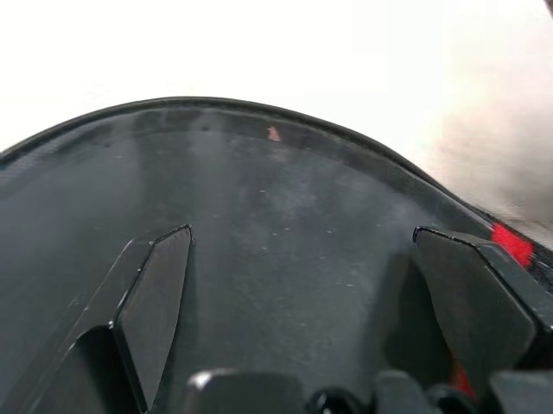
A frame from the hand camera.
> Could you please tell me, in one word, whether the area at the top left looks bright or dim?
Bright
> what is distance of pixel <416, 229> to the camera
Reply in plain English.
The camera is 11.0 cm from pixel <416, 229>.
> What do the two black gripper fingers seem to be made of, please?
Probably black plastic
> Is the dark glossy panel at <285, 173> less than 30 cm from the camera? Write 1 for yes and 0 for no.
1
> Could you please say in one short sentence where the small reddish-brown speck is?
It is on the dark surface, near its curved upper edge.
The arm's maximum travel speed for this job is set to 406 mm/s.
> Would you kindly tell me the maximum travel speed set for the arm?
406 mm/s
